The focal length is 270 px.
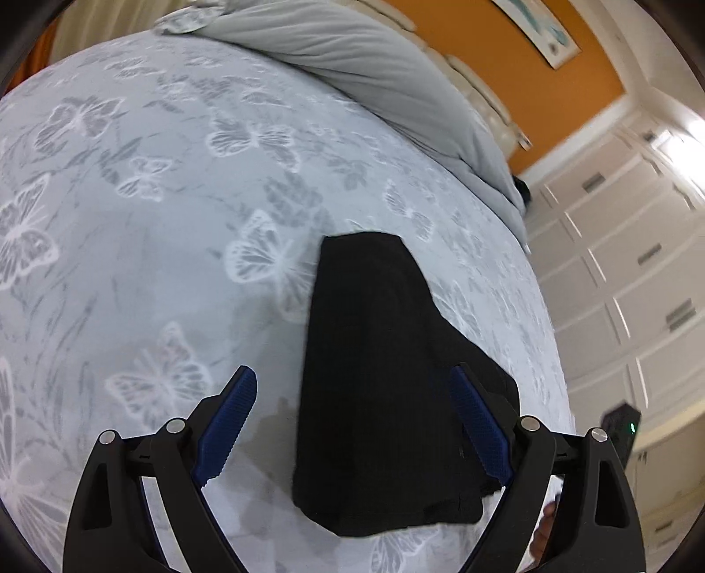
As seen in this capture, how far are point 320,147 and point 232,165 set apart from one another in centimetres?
18.5

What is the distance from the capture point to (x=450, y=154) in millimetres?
818

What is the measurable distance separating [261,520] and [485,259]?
26.90 inches

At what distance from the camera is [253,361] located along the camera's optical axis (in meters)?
0.188

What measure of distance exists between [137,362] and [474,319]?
1.507ft

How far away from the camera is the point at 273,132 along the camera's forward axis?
34.7 cm

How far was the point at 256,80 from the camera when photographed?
414 mm

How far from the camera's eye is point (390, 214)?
1.380 ft

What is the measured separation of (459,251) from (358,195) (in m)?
0.262

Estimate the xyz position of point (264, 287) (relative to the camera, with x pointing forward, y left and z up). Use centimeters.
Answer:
(22.5, 7.6, 0.8)

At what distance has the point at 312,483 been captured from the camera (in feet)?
0.477

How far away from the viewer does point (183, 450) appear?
0.059m

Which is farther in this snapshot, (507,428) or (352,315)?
(352,315)

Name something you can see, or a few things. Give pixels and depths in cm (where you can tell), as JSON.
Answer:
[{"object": "bed", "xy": [154, 185], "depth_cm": 19.2}, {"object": "gray blanket", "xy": [353, 57]}]

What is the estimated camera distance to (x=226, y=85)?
34.0cm

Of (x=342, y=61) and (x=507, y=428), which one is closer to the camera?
(x=507, y=428)

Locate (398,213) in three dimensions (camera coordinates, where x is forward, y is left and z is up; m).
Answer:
(0.444, -0.076, 0.140)

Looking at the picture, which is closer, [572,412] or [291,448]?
[291,448]
